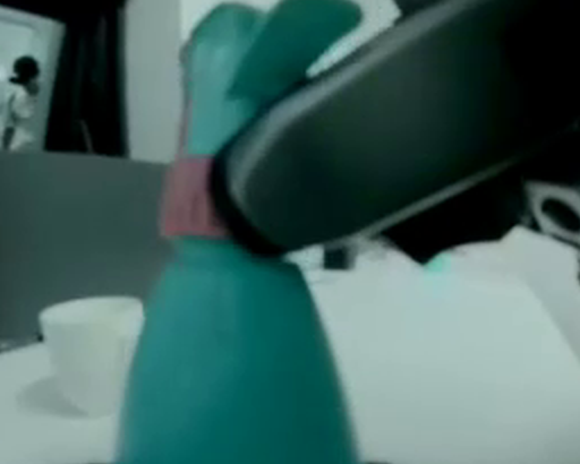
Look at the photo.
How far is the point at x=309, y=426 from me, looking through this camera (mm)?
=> Looks like 56 millimeters.
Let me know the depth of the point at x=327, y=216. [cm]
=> Roughly 5.4 centimeters.
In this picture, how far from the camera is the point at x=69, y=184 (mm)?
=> I'd estimate 397 millimeters.
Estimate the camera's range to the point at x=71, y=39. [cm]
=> About 96.0 centimeters from the camera.
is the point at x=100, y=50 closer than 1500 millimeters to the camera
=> yes
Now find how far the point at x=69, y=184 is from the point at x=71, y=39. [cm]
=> approx 92.1 centimeters
